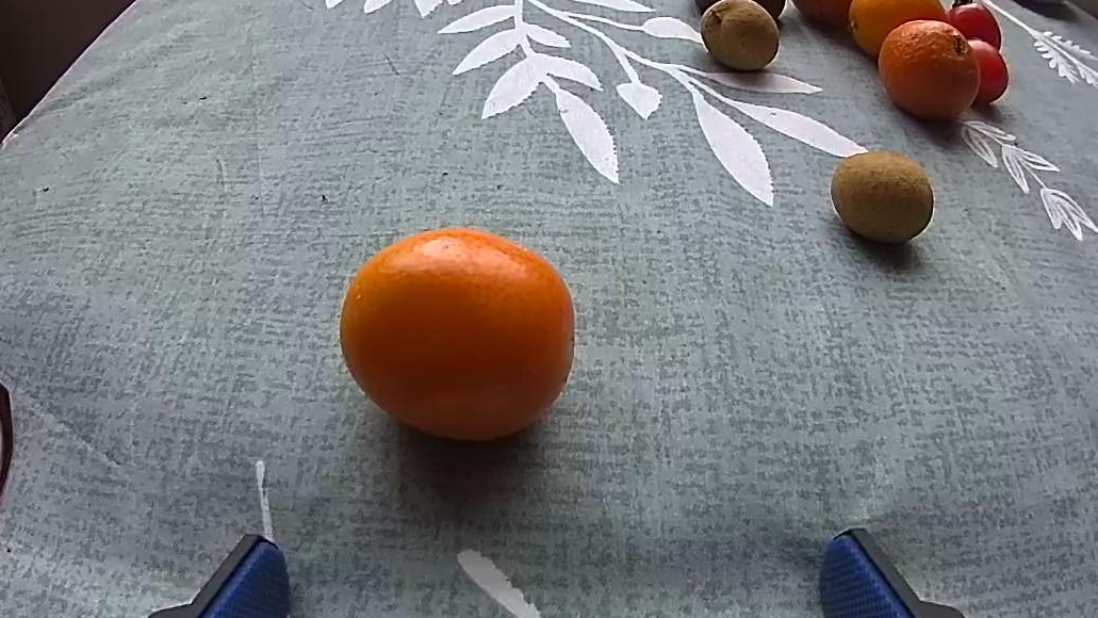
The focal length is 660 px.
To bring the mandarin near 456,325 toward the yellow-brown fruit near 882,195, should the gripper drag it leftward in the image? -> no
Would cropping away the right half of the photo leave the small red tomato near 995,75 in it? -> no
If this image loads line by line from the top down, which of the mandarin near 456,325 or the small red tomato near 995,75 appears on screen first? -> the small red tomato
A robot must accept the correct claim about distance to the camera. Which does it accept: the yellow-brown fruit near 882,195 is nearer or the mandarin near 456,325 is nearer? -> the mandarin is nearer
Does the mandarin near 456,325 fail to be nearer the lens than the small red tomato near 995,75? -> no
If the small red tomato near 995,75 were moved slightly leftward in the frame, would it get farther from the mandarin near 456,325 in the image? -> no
